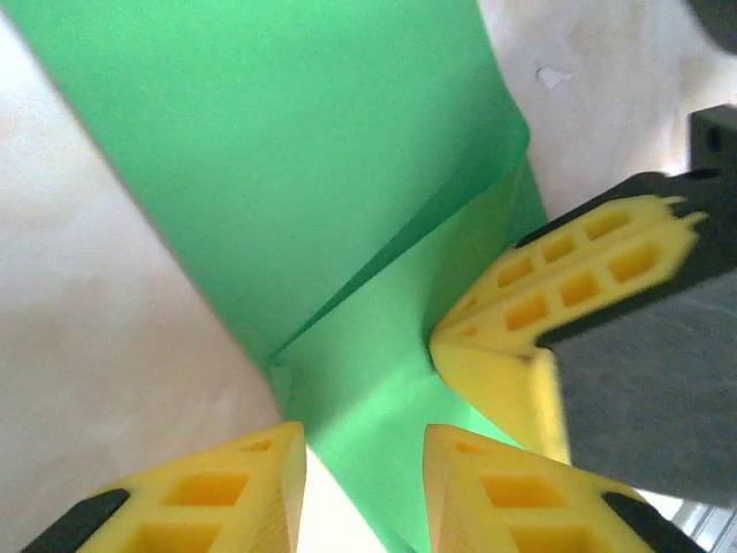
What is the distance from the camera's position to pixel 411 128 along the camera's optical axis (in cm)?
11.1

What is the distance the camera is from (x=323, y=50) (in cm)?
9.7

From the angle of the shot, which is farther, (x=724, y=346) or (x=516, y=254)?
(x=516, y=254)

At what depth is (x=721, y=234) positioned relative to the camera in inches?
3.11

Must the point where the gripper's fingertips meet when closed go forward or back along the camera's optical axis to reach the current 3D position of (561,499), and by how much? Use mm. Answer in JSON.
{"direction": "back", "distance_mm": 29}

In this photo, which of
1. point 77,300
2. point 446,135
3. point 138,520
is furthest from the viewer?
point 446,135

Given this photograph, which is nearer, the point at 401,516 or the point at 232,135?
the point at 232,135

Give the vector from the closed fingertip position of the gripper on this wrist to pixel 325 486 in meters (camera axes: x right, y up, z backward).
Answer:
(-0.010, -0.017, -0.019)

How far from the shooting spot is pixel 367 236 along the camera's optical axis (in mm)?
109

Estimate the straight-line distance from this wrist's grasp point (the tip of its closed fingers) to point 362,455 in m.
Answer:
0.025

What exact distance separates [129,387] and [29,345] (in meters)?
0.018

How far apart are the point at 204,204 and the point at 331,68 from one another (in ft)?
0.134

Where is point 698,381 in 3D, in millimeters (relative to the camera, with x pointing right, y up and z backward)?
(61, -18, -80)

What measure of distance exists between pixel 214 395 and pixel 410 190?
2.61 inches

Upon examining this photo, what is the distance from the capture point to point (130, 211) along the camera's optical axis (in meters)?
0.083

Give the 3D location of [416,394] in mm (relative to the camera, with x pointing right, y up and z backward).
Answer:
(15, -31, -123)

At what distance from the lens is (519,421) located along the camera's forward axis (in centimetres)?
10.0

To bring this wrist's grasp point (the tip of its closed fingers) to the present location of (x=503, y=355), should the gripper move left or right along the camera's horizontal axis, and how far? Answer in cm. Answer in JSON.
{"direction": "right", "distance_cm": 2.9}

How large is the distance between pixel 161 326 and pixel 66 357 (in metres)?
0.017

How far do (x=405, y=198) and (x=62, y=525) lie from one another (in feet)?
0.298

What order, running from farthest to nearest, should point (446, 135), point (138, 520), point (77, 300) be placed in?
point (446, 135) > point (77, 300) > point (138, 520)

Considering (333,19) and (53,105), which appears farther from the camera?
(333,19)

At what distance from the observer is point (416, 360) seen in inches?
4.77

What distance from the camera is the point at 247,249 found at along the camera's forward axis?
0.095 meters

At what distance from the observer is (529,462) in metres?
0.073

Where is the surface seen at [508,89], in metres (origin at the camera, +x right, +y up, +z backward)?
(0.041, 0.054, -0.126)
